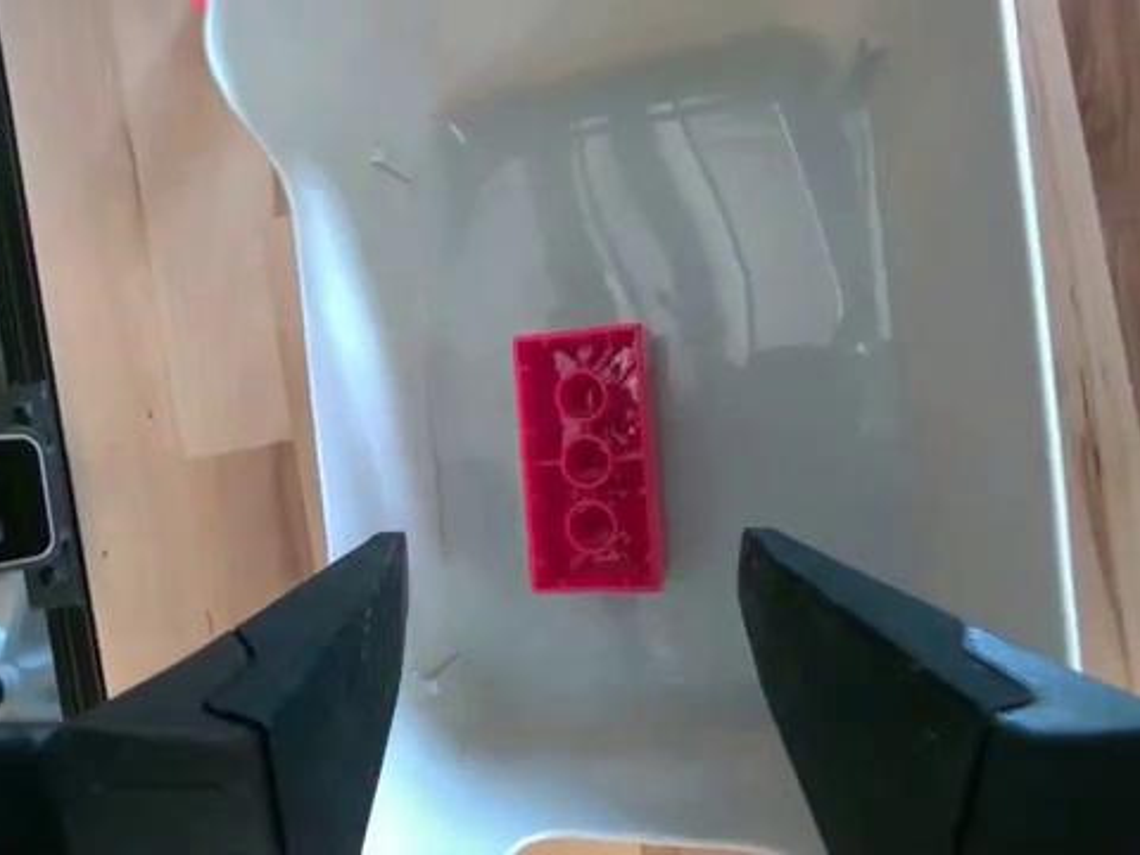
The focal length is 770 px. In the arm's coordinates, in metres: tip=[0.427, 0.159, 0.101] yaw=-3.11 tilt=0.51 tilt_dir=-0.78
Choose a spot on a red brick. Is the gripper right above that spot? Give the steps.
Red brick: pixel (583, 457)
Going straight down, the gripper lands at: (685, 502)
Gap right in the picture ≈ -0.022 m
Gap up in the picture ≈ 0.012 m
Picture right, in the arm's axes = (cos(yaw), sin(yaw)) = (cos(-3.11), sin(-3.11)) = (-1.000, -0.032)
Picture up, in the arm's axes = (-sin(yaw), cos(yaw)) = (0.032, -1.000)
Move = gap right × picture right + gap up × picture up = -0.022 × (-1.000, -0.032) + 0.012 × (0.032, -1.000) = (0.022, -0.011) m
Goal = tip + move = (0.427, 0.159) + (0.022, -0.011) = (0.449, 0.148) m
Length of the move = √(0.022² + (-0.011)²) = 0.025 m
Lined up (within 0.02 m)? 0.025 ≥ 0.02, so no
